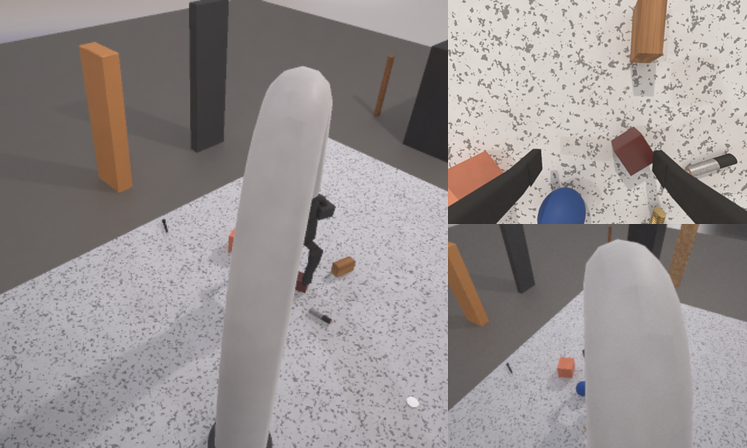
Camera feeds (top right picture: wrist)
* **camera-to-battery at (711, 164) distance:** 132 millimeters
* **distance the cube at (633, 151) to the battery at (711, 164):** 84 millimeters
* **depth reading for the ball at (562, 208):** 112 millimeters
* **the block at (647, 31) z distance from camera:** 101 millimeters
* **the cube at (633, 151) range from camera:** 113 millimeters
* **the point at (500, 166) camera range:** 144 millimeters
